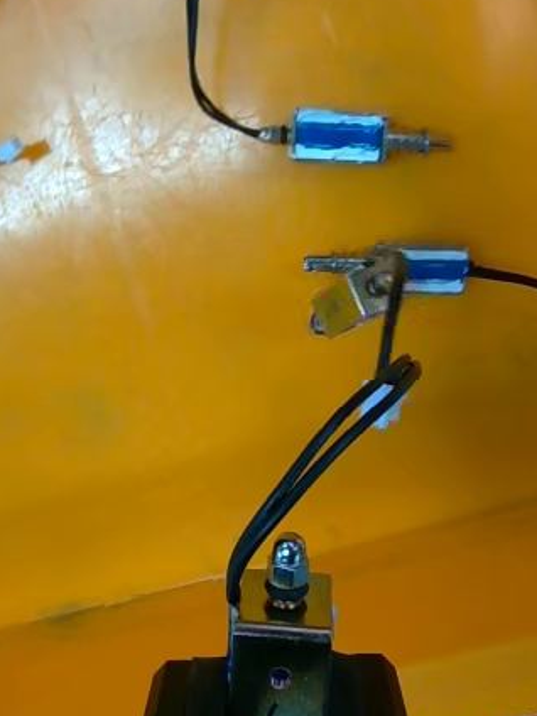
more distant: pixel (107, 527) or pixel (238, 43) ... pixel (107, 527)
distance from pixel (24, 428) to pixel (238, 43) ... 0.158 metres
estimated depth of pixel (179, 125) ... 0.220 metres
pixel (81, 526) camera range ... 0.266 metres
